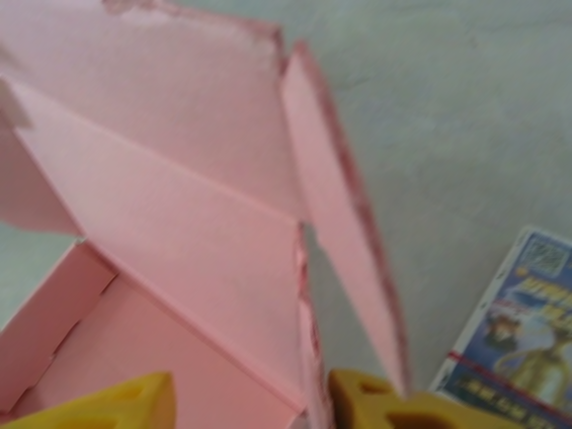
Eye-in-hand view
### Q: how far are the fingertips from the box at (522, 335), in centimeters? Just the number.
12.9

